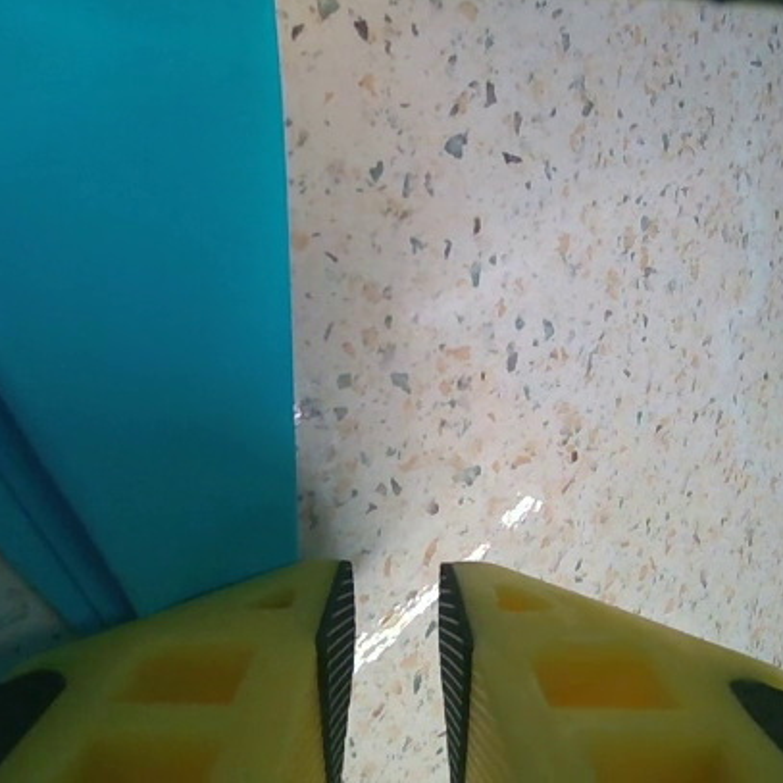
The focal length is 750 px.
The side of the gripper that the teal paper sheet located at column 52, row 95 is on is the left.
